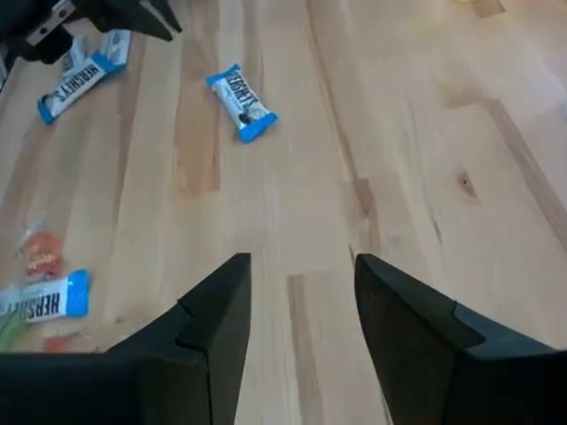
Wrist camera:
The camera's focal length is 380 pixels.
- Is it point (370,340) or point (323,167) that's closer to the camera?
- Point (370,340).
- Quick check: how far is point (545,80) from point (314,211) in m? A rough figure will do.
- Around 0.20 metres.
- what is distance of point (545,80) to the camera
Give it in m. A rough figure will do.
- Around 0.29 metres.
